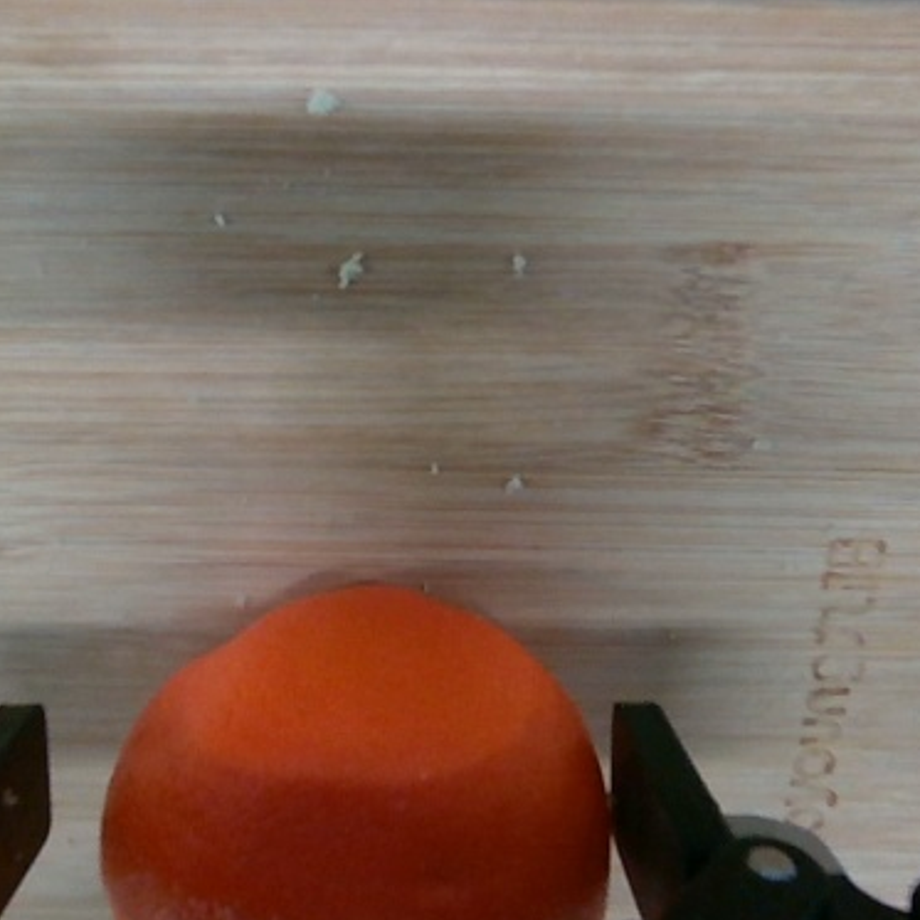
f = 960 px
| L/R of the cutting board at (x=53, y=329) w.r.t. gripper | left |
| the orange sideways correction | right 7 mm |
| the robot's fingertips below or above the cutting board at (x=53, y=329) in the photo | below |
